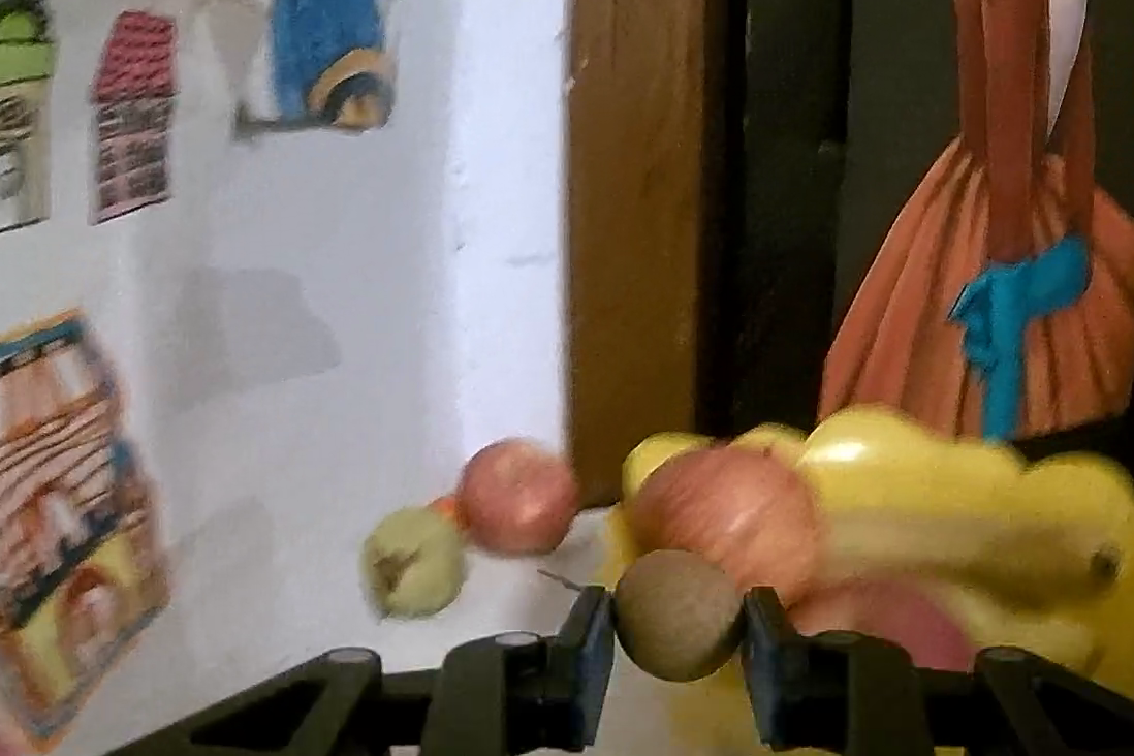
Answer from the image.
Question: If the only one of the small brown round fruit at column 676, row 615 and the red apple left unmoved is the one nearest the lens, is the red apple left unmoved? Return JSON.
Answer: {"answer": "no"}

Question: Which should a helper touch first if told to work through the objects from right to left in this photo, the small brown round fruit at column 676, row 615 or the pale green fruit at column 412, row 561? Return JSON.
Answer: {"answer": "the small brown round fruit"}

